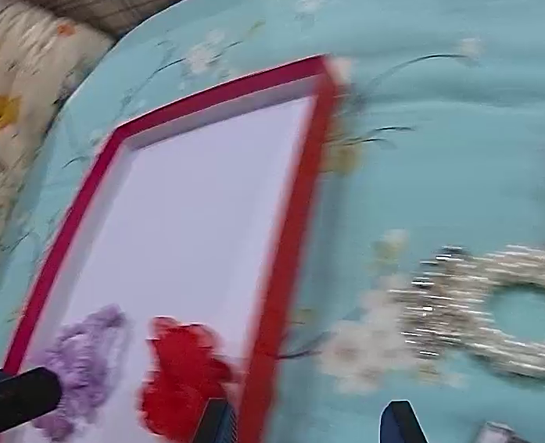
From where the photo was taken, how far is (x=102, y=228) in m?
0.376

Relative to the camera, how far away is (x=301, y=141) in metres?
0.265

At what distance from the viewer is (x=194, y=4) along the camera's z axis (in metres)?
0.492

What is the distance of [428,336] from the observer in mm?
190

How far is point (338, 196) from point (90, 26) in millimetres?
524

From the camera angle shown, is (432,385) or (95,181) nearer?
(432,385)

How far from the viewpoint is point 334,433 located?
7.24 inches

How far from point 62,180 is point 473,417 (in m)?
0.440

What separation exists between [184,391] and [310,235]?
0.346 ft

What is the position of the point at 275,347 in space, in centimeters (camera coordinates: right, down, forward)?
(0.1, 5.7, 21.5)

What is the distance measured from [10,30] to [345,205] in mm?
554

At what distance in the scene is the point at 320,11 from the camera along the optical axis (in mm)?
365

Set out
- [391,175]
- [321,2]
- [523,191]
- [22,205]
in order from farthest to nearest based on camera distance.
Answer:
[22,205], [321,2], [391,175], [523,191]

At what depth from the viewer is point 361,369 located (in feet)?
0.646

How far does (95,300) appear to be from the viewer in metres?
0.324

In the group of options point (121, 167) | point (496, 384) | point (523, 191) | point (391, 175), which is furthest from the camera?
point (121, 167)

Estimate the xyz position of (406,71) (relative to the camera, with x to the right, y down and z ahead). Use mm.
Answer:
(86, -101, 299)

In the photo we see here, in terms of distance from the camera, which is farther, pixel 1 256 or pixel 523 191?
pixel 1 256

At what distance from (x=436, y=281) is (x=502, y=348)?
47mm

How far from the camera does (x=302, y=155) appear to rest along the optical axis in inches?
10.28

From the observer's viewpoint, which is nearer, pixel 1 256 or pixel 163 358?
pixel 163 358

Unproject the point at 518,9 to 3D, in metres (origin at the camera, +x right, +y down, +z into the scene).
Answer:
(0.159, -0.148, 0.270)

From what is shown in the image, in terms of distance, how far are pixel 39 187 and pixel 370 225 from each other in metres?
0.399
